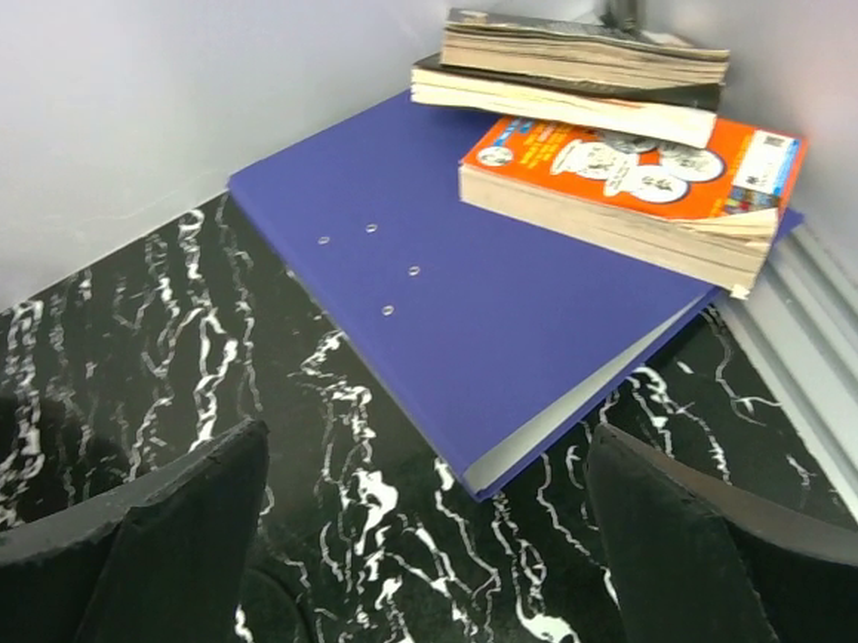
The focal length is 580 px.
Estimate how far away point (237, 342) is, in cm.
50.0
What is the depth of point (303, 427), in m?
0.446
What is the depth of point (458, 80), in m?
0.413
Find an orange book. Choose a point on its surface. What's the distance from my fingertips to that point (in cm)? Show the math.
Where the fingertips would meet: pixel (421, 437), depth ~ 14.9 cm
Orange book: pixel (674, 206), depth ~ 35.2 cm
Forward = object depth - fingertip depth = 35.2 - 14.9 = 20.3 cm
Right of the fingertips ~ 15.2 cm
Down from the fingertips ~ -11.4 cm
Total distance = sqrt(forward**2 + right**2 + down**2) = sqrt(20.3**2 + 15.2**2 + (-11.4)**2) = 27.8 cm
